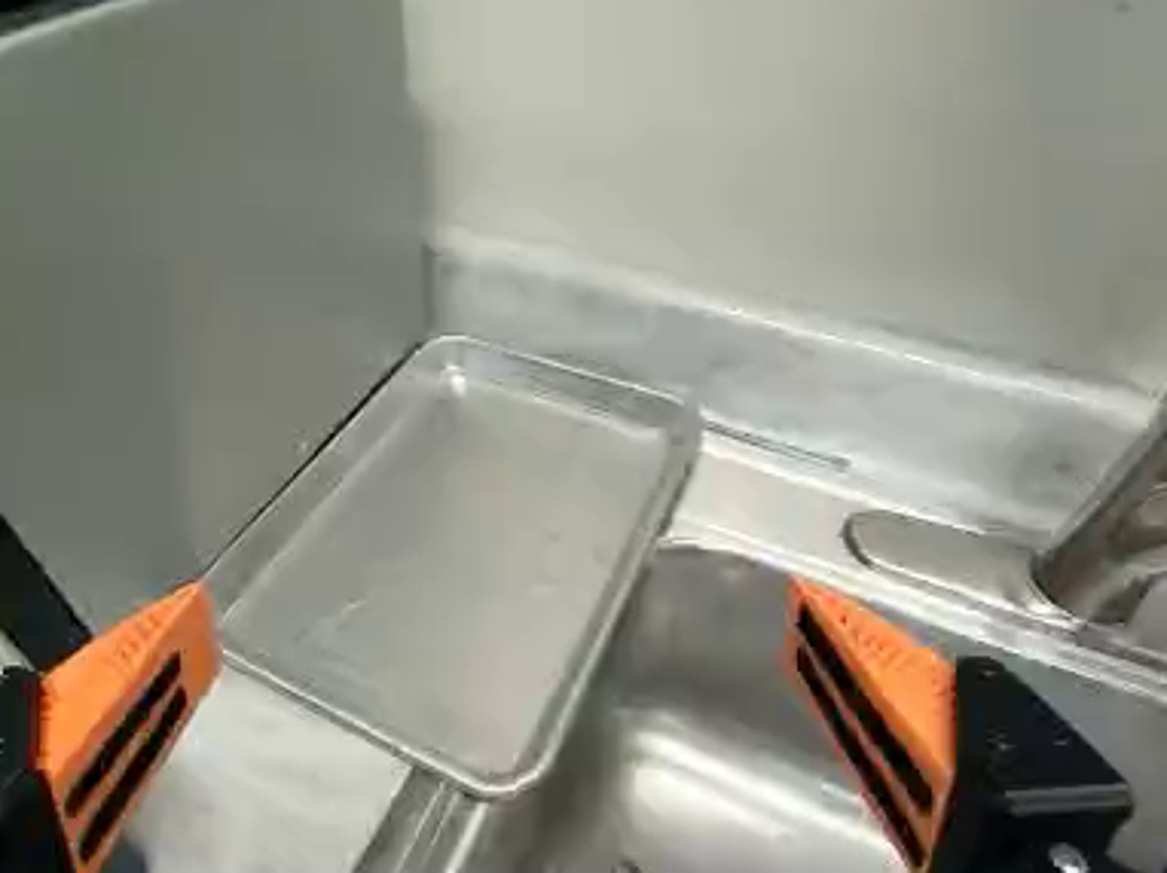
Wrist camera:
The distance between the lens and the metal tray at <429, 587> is 0.461m.
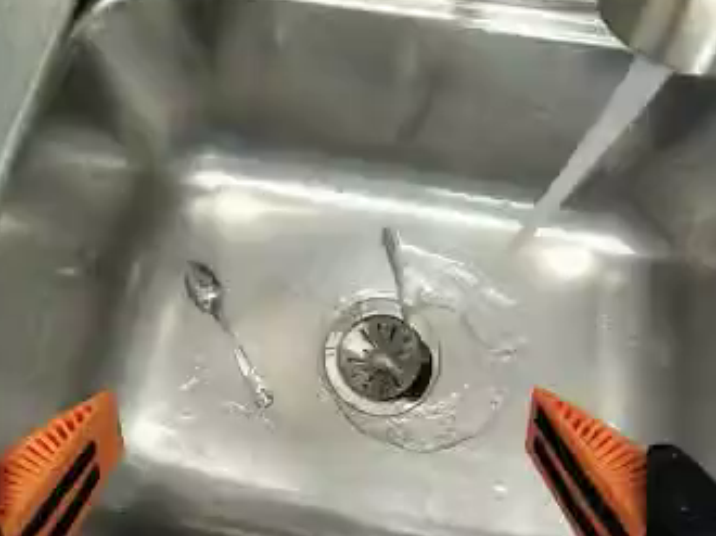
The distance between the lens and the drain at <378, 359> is 0.504m.
